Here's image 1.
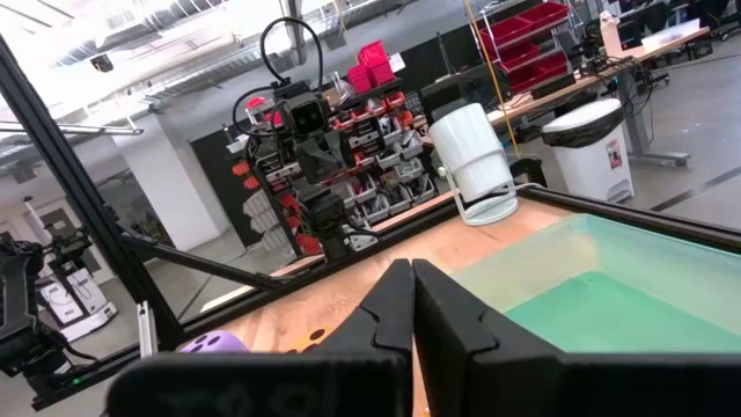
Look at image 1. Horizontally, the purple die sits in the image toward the left.
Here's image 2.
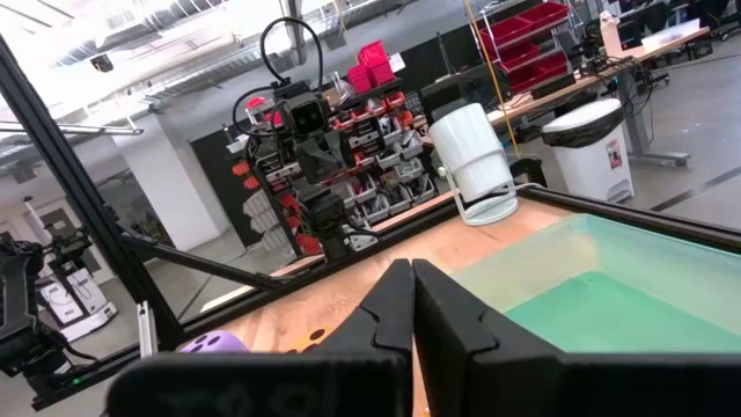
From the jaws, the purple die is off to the left as seen in the photo.
